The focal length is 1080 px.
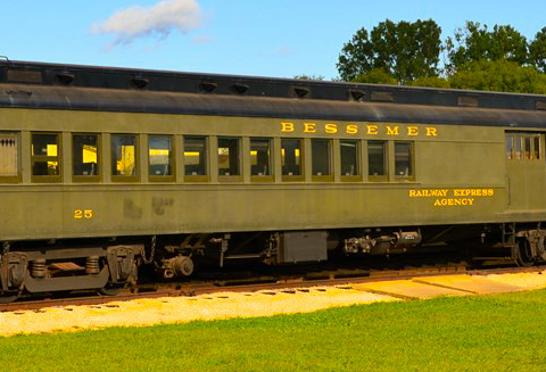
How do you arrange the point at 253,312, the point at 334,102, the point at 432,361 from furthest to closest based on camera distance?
1. the point at 334,102
2. the point at 253,312
3. the point at 432,361

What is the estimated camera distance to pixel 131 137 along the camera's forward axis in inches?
758

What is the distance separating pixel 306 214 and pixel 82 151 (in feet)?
17.0

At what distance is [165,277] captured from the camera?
2054cm

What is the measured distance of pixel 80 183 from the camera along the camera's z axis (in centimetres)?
1847

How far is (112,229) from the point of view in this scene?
743 inches

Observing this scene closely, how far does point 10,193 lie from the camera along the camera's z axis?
1758 centimetres

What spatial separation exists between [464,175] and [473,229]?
167 cm

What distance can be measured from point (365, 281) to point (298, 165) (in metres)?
2.77

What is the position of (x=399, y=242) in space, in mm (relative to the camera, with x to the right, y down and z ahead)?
(2779, 1244, 23818)

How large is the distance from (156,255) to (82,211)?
2.45 metres

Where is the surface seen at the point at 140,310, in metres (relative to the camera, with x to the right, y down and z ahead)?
(-2.17, 2.03, 17.67)

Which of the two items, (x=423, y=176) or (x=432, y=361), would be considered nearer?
(x=432, y=361)

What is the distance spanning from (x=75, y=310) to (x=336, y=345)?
5965 mm

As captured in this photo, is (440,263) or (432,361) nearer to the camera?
(432,361)

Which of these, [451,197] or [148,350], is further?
[451,197]

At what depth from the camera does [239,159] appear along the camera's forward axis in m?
20.7

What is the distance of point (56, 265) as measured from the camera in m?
18.9

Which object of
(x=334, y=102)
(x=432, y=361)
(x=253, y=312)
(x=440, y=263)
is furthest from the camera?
(x=440, y=263)

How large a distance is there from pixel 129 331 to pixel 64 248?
173 inches

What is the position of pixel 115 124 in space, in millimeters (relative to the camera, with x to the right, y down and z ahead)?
(-2795, -1089, 18980)

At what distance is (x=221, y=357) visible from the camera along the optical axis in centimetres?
1240

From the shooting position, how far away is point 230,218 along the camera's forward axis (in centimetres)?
2048
